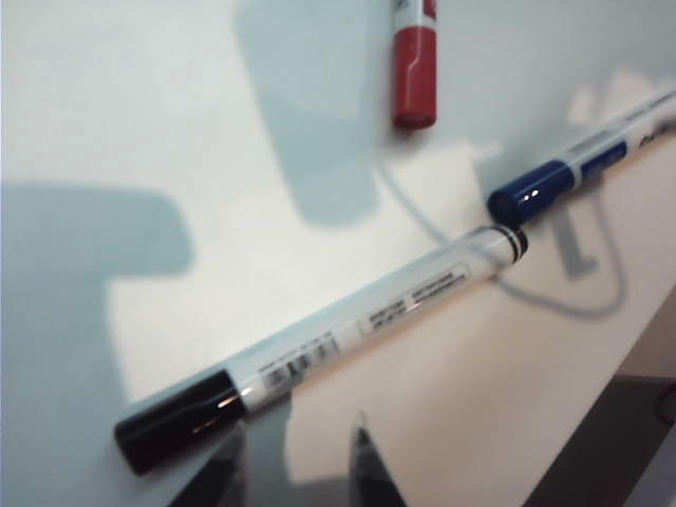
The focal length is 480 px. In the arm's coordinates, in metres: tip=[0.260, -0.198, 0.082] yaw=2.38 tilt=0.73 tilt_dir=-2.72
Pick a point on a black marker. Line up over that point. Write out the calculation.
Black marker: at (317, 343)
Spot straight below the gripper: (264, 411)
Error right in the picture ≈ 0.014 m
Error up in the picture ≈ 0.019 m
Picture right, in the arm's axes = (cos(yaw), sin(yaw)) = (cos(2.38), sin(2.38)) = (-0.724, 0.690)
Picture up, in the arm's axes = (-sin(yaw), cos(yaw)) = (-0.690, -0.724)
Move = error right × picture right + error up × picture up = 0.014 × (-0.724, 0.690) + 0.019 × (-0.690, -0.724) = (-0.023, -0.004) m
Goal = tip + move = (0.260, -0.198) + (-0.023, -0.004) = (0.237, -0.202) m
Length of the move = √((-0.023)² + (-0.004)²) = 0.023 m
Lined up to begin with (within 0.02 m)? 0.023 ≥ 0.02, so no
